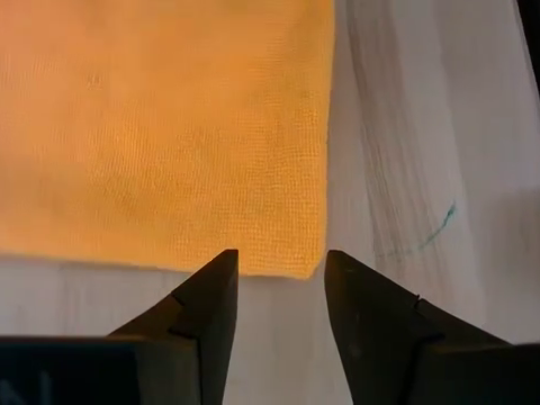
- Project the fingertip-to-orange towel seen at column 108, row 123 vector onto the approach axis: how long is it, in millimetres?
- approximately 72 mm
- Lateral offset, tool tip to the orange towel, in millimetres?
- left 75 mm
